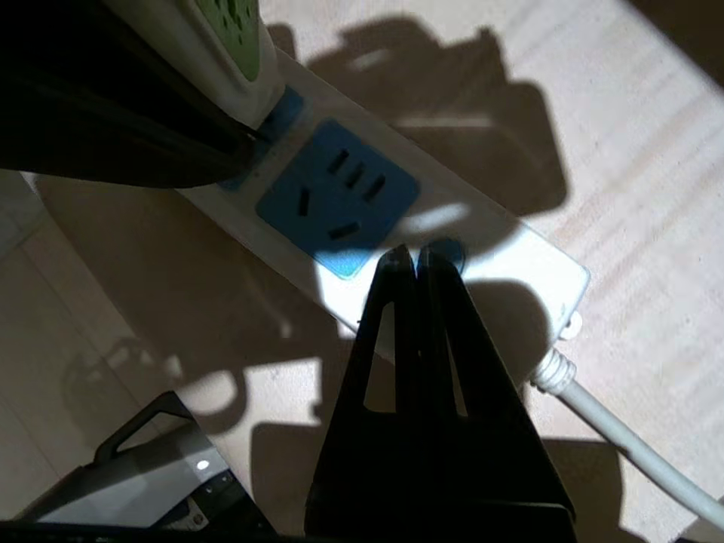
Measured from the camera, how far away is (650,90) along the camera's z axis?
0.114 meters

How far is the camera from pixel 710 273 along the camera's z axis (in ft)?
0.351

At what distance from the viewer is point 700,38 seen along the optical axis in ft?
0.357

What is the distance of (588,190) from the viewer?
14.8cm

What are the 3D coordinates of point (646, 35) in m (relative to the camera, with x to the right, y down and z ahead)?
(0.064, -0.053, 0.110)

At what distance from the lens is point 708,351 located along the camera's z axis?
0.108m

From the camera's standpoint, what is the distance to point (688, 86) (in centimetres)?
10.9

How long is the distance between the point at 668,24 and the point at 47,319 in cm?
108.8

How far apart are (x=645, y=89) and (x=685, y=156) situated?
0.060 feet

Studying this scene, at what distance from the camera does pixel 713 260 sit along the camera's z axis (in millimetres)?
107

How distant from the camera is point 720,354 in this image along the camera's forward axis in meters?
0.107

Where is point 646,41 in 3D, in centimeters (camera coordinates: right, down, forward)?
(6.4, -5.2, 11.0)

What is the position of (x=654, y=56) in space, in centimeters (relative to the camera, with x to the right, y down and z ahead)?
(6.6, -4.9, 11.0)

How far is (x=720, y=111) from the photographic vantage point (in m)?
0.108
